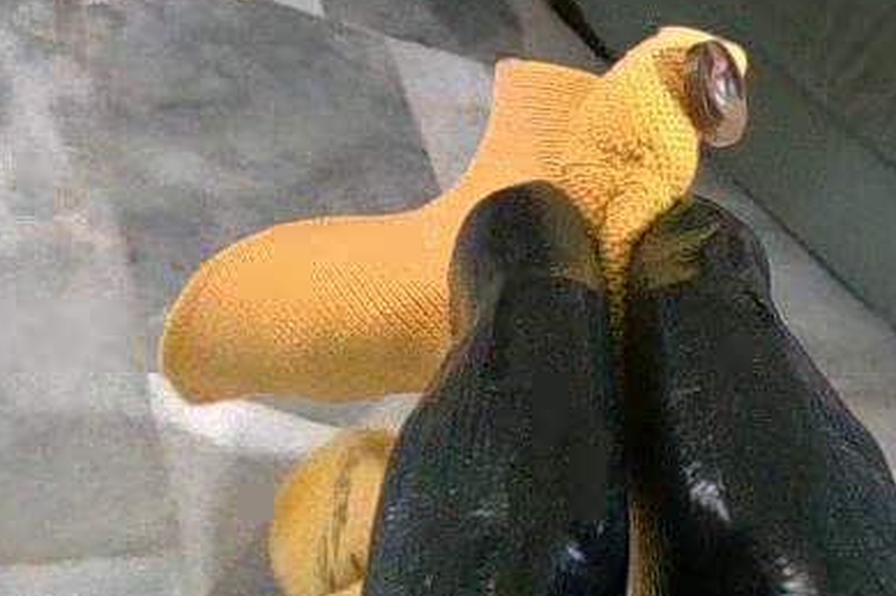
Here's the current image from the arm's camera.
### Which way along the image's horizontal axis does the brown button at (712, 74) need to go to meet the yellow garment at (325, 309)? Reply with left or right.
left

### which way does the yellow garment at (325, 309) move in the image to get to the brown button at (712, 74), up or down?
up

